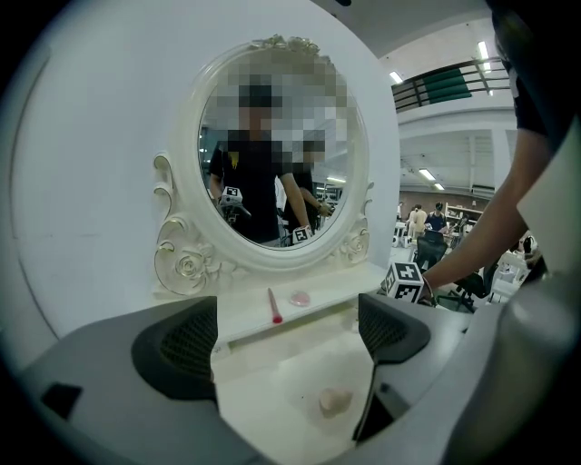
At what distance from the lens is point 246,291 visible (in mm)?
336

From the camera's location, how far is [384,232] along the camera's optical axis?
1.964 ft

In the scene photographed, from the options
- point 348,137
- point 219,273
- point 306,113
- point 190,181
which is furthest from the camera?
point 348,137

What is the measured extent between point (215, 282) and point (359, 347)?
386 mm

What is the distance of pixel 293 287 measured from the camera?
0.37 metres

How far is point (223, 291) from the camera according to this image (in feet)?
1.01

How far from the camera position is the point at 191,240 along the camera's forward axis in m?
0.26

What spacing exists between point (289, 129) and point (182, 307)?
0.44 m

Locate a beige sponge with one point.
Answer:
[333,401]

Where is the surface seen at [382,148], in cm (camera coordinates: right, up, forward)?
(41.5, 36.8, 49.1)

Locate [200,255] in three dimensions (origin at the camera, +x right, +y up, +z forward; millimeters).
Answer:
(-192, -54, 262)

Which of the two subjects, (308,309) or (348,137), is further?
(348,137)

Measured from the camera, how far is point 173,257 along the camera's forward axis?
0.792ft

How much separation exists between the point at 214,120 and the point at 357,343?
25.43 inches

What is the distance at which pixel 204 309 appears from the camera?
83mm

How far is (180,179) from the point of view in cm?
21.2

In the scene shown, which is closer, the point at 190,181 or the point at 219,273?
the point at 190,181

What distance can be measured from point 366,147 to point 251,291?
57.6 cm
